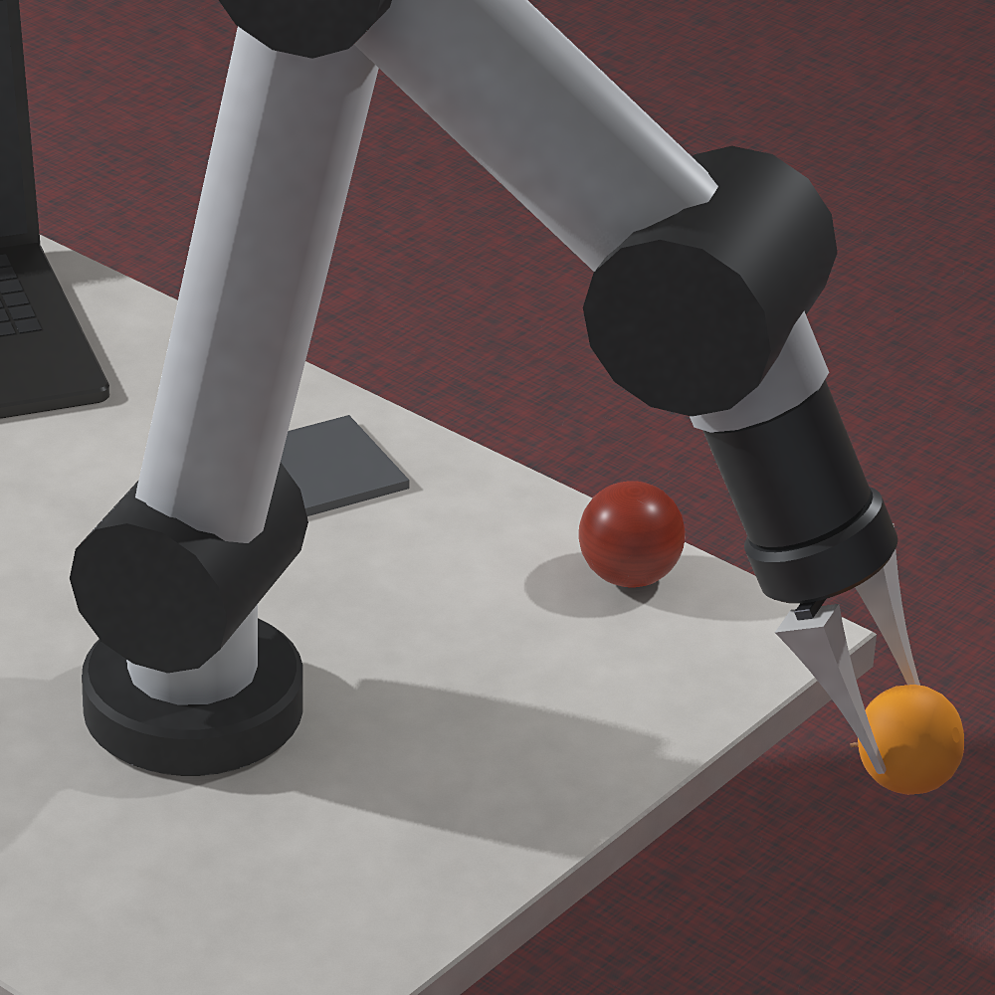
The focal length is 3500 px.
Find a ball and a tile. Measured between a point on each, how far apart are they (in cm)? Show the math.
Ball: at (632, 533), depth ≈ 222.9 cm
Tile: at (338, 466), depth ≈ 236.8 cm
Difference in the image plane ≈ 19.8 cm
Depth difference = 236.8 − 222.9 = 13.9 cm
Total distance = √(difference in the image plane² + depth difference²) = √(19.8² + 13.9²) = 24.2 cm
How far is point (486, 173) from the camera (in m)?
4.457
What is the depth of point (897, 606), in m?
1.949
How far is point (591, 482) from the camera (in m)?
3.878
